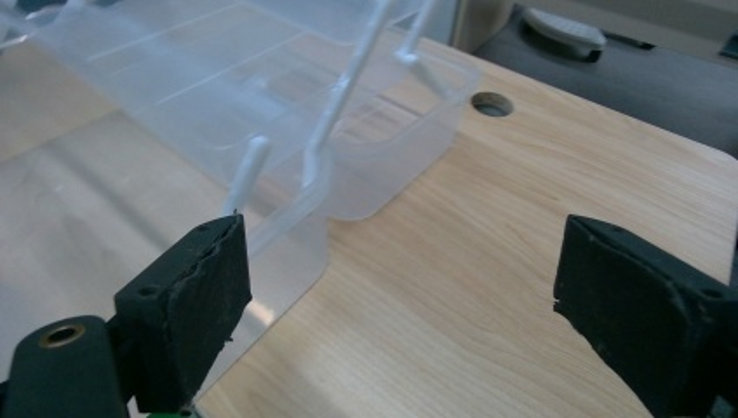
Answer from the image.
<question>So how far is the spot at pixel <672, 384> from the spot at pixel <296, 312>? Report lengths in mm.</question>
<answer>235 millimetres</answer>
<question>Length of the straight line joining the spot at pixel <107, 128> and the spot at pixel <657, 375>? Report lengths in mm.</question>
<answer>482 millimetres</answer>
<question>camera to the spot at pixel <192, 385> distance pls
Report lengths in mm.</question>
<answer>70 millimetres</answer>
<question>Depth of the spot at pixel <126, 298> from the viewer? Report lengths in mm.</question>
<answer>60 millimetres</answer>
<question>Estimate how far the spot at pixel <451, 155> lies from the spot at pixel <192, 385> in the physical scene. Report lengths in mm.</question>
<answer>349 millimetres</answer>
